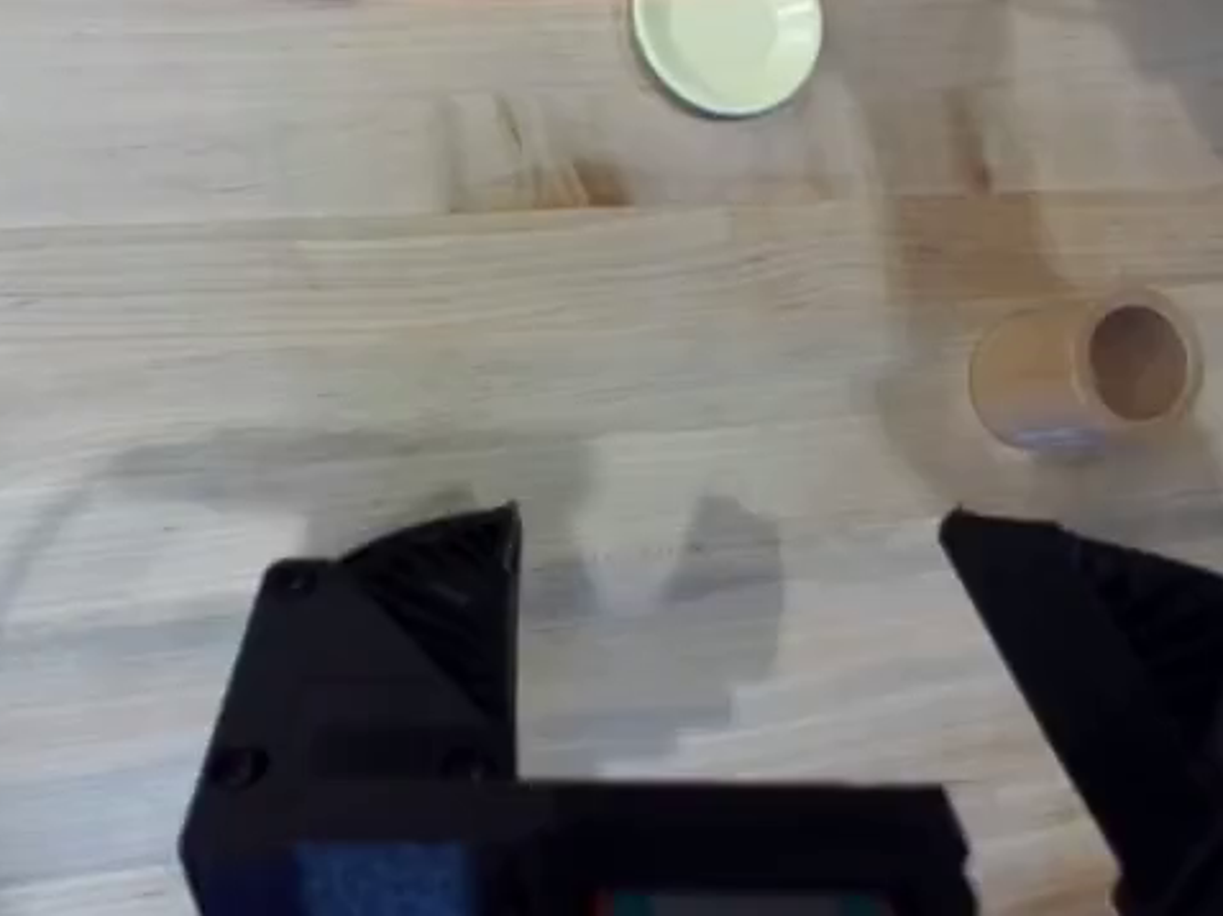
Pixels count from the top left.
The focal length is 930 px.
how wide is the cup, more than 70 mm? No.
